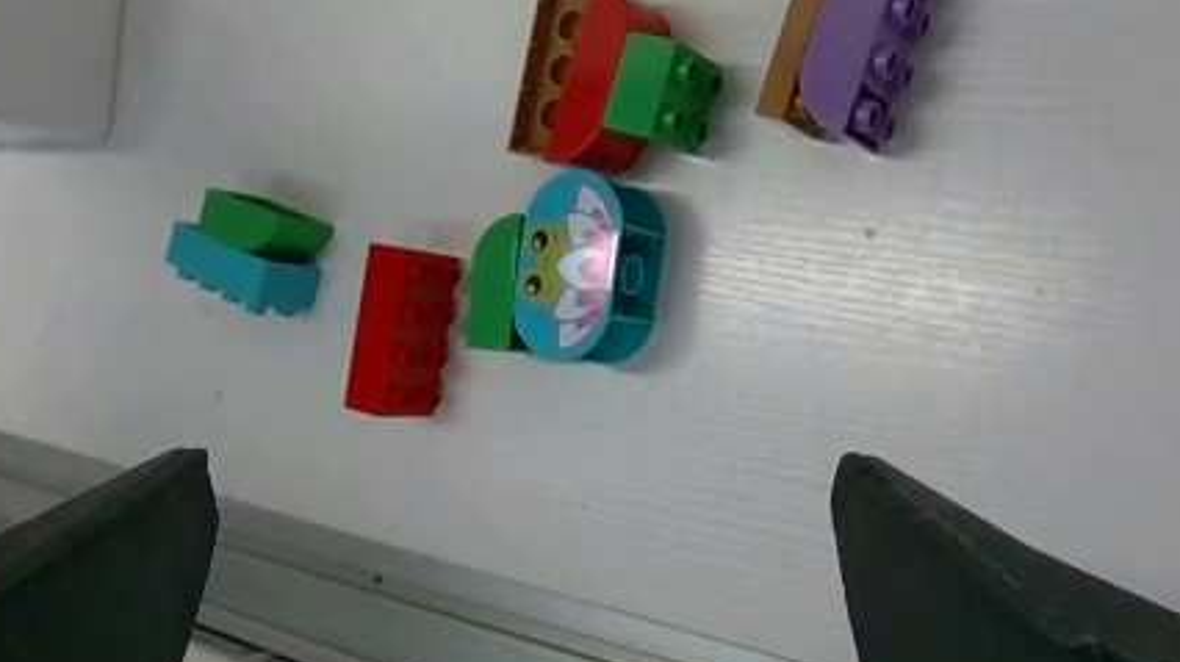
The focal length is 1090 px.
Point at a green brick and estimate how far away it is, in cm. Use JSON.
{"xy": [663, 95], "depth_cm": 33.9}
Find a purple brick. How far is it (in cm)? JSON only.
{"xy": [873, 20], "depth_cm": 30.1}
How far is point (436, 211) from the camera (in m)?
0.430
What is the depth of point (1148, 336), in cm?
28.9
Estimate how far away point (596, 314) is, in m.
0.349
